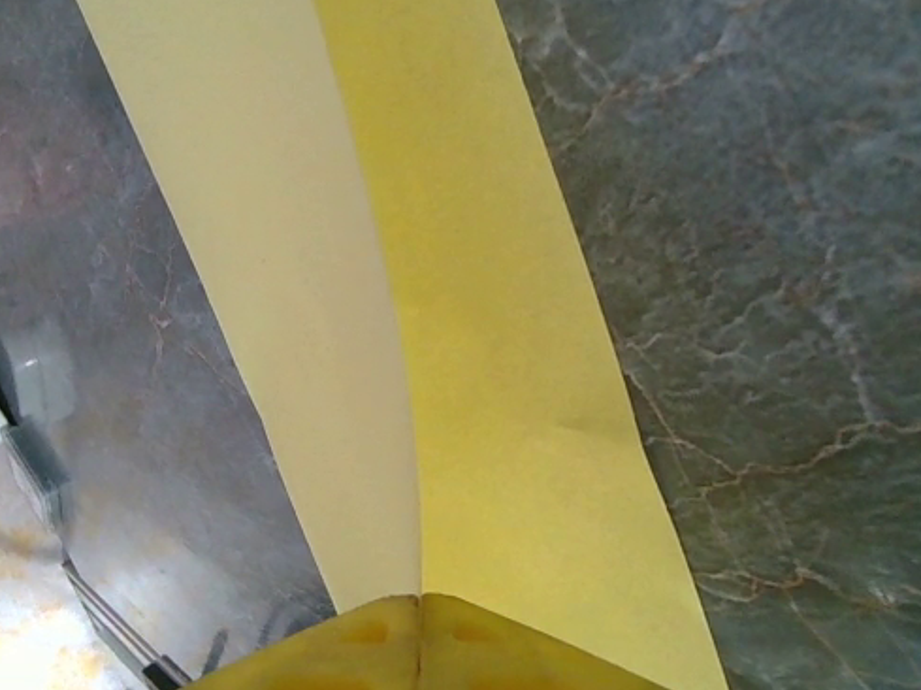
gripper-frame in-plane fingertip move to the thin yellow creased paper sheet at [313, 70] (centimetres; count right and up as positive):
[-1.6, 6.3]
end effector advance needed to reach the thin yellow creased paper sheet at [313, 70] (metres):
0.045
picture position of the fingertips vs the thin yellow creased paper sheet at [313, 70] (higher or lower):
lower
